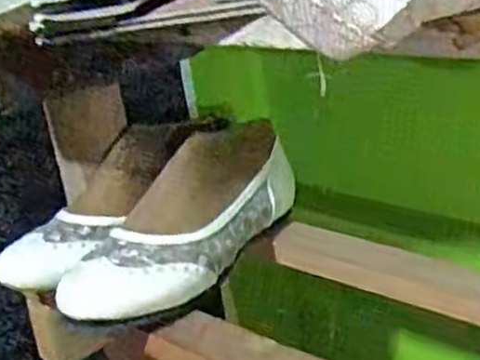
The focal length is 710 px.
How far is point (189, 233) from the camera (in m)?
0.499
